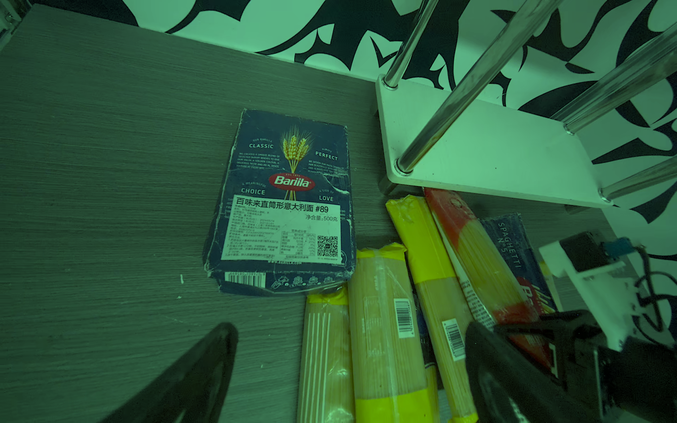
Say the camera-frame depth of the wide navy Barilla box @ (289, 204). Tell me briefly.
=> Looks like 26.1 centimetres.
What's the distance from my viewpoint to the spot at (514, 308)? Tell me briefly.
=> Estimated at 28.3 centimetres.
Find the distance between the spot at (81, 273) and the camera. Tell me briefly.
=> Around 24.0 centimetres.
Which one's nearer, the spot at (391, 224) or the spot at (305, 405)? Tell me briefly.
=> The spot at (305, 405), I think.
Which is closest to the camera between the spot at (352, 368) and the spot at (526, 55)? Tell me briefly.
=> The spot at (352, 368), it seems.
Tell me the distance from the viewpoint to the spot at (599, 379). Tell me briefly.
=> 18.9 centimetres from the camera.
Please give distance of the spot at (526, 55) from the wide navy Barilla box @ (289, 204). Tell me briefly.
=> About 63.1 centimetres apart.
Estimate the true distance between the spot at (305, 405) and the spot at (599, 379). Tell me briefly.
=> 25.4 centimetres or so.
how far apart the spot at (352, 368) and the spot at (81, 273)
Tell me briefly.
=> 29.4 centimetres
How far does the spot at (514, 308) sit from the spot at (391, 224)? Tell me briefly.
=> Around 18.2 centimetres, point to point.
